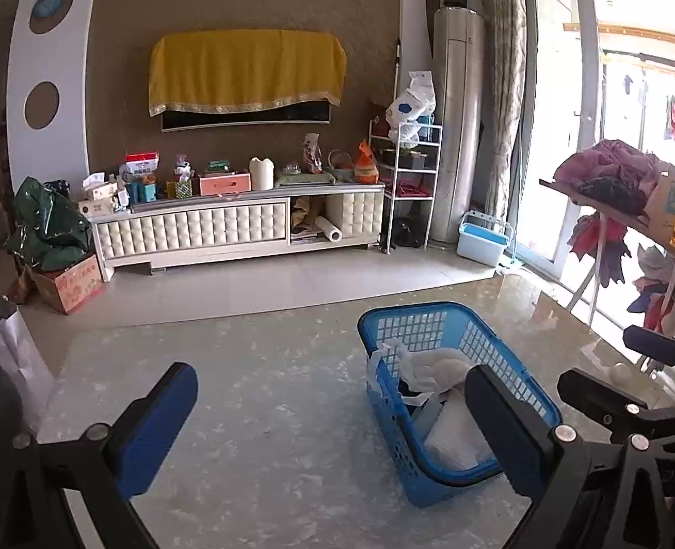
Q1. What's the range from the camera to the surface at 406,203?
A1. 7.0 ft

Q2. Give me the range from the camera to the surface at 253,381.
A2. 1.5 ft

Q3. How far away does the surface at 191,398 sit from the point where this was shot?
A3. 0.3 ft

Q4. which one closer to camera, the surface at 320,363 or the surface at 268,124?
A4. the surface at 320,363

